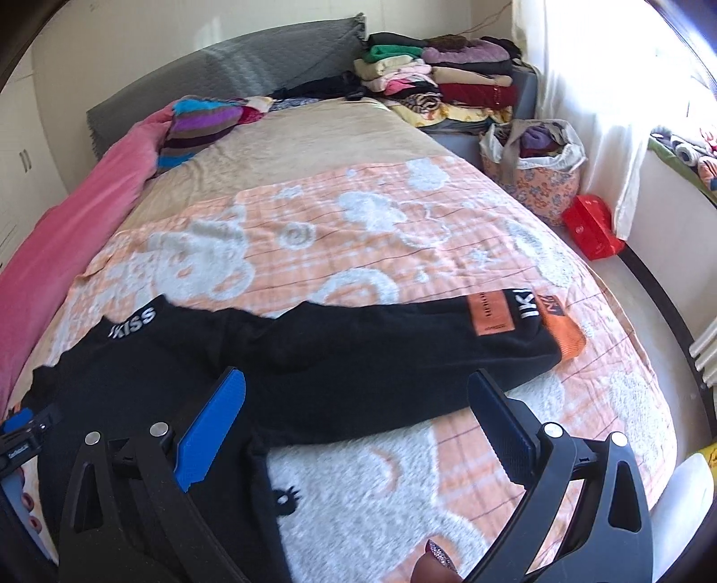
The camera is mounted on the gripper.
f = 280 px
**Question:** Which one is more distant from the lens: the grey quilted headboard @ (224, 76) or the spot at (443, 232)?
**Answer:** Of the grey quilted headboard @ (224, 76) and the spot at (443, 232), the one with the larger depth is the grey quilted headboard @ (224, 76).

**Question:** i need the depth for the orange-and-white towelling blanket @ (358, 233)
**Answer:** The estimated depth of the orange-and-white towelling blanket @ (358, 233) from the camera is 387 mm.

**Question:** For this image, determine the depth of the spot at (527, 286).
**Answer:** The camera sees the spot at (527, 286) at a depth of 295 mm.

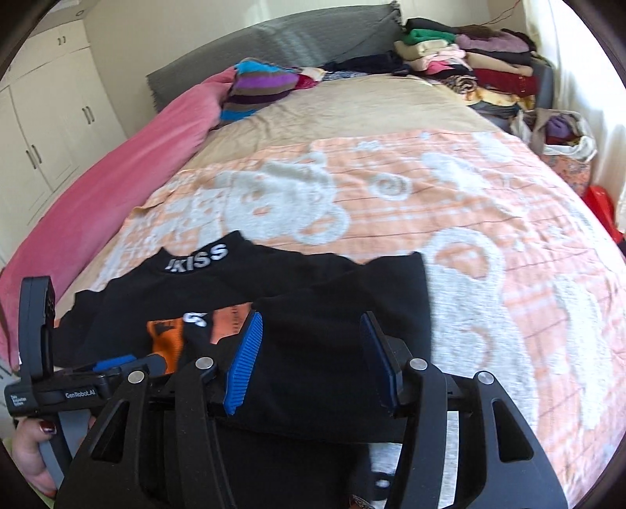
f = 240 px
**Question:** Which one is more distant from the lens: the spot at (313, 134) or the spot at (184, 73)?
**Answer:** Of the spot at (313, 134) and the spot at (184, 73), the one with the larger depth is the spot at (184, 73).

**Question:** i need the depth for the orange-and-white blanket @ (450, 203)
**Answer:** The estimated depth of the orange-and-white blanket @ (450, 203) from the camera is 273 mm.

**Question:** For this image, determine the depth of the bed @ (371, 101).
**Answer:** The camera sees the bed @ (371, 101) at a depth of 693 mm.

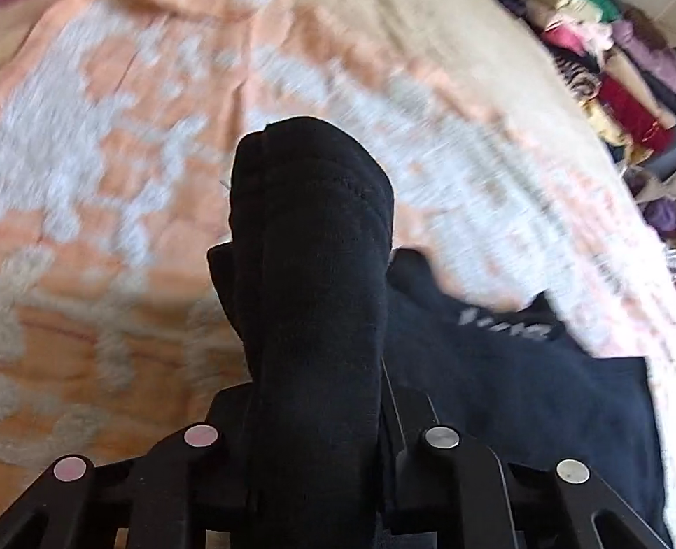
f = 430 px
**Question:** Which one is more distant from the lens: the orange towel @ (40, 226) or the spot at (464, 75)?
**Answer:** Of the orange towel @ (40, 226) and the spot at (464, 75), the one with the larger depth is the spot at (464, 75).

**Question:** i need the depth for the spot at (161, 350)
**Answer:** The estimated depth of the spot at (161, 350) from the camera is 157 mm.

**Question:** For this image, determine the depth of the spot at (404, 33).
**Answer:** The camera sees the spot at (404, 33) at a depth of 510 mm.

